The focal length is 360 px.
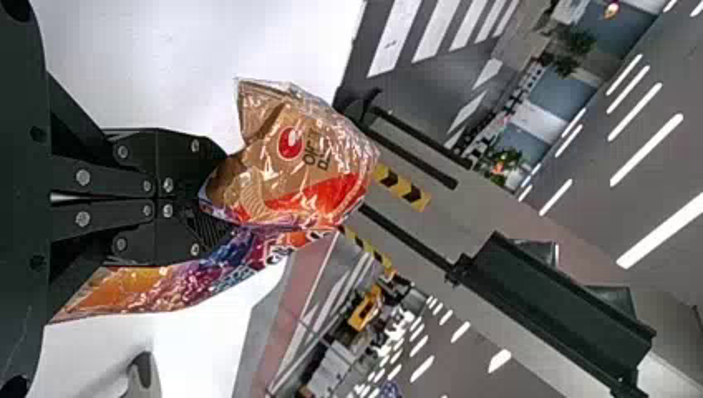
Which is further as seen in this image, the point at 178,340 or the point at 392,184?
the point at 392,184

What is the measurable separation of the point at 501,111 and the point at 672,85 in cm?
614.3

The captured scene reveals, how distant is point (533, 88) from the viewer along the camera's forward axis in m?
11.774

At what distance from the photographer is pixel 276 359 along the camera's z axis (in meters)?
5.833

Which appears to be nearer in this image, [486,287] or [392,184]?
[486,287]

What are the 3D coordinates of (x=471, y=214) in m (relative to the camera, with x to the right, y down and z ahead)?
(0.828, 0.120, 2.481)

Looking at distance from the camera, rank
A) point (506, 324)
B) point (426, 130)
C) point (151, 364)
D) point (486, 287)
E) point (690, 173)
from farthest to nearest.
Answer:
point (426, 130) > point (690, 173) > point (506, 324) > point (486, 287) > point (151, 364)

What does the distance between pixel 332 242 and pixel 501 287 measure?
116.24 inches

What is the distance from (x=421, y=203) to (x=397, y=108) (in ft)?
4.233

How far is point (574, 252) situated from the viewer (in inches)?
99.98

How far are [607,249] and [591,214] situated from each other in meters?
1.392

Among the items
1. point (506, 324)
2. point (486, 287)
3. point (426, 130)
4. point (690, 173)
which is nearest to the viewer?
point (486, 287)

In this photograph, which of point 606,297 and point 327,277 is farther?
point 327,277

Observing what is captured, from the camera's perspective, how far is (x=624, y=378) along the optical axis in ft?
4.690

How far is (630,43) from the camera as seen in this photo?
32.657 feet

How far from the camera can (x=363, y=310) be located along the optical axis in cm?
938.0

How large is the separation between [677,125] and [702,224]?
2.455 meters

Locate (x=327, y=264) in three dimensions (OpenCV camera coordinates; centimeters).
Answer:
(-33.0, 91.6, 490.4)

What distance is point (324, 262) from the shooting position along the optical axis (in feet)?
15.304

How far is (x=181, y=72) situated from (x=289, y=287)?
3.870 metres

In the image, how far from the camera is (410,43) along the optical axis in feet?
8.629

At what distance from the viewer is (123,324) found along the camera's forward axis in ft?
1.416

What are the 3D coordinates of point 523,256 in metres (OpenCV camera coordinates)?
(0.734, 0.253, 1.535)
